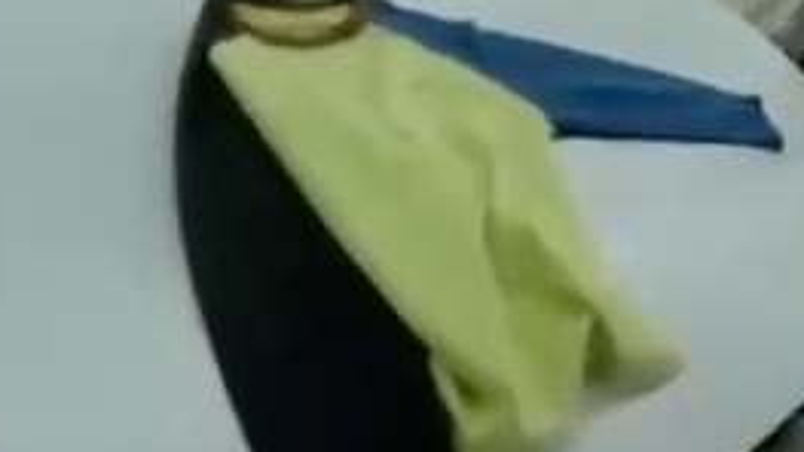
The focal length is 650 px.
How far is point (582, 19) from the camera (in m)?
0.661
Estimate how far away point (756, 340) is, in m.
0.398
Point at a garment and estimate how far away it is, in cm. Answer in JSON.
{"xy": [432, 172], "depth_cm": 40.6}
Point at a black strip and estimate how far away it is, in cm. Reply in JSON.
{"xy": [331, 392], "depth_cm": 31.5}
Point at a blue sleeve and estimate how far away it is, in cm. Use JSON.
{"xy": [588, 93], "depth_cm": 54.9}
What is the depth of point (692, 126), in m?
0.557
